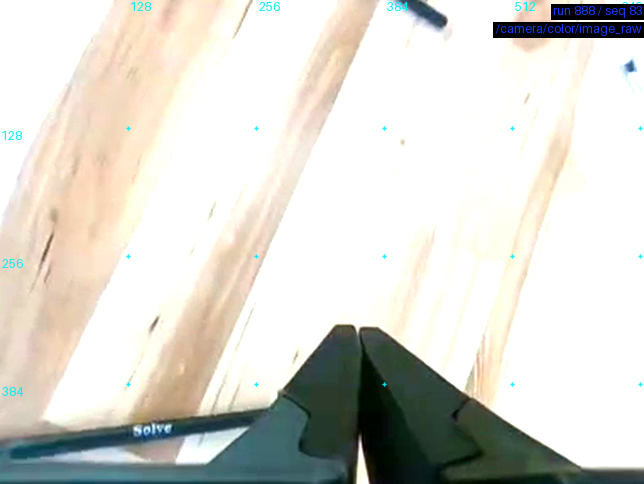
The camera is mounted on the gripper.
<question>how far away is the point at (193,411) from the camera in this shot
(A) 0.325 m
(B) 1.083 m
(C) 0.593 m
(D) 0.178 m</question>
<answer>(D) 0.178 m</answer>
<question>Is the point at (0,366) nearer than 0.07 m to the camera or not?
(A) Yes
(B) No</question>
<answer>(B) No</answer>
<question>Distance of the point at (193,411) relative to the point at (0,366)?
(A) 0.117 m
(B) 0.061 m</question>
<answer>(B) 0.061 m</answer>
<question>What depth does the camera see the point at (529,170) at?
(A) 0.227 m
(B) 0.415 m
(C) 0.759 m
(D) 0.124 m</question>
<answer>(A) 0.227 m</answer>
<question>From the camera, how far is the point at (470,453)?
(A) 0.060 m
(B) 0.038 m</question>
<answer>(A) 0.060 m</answer>
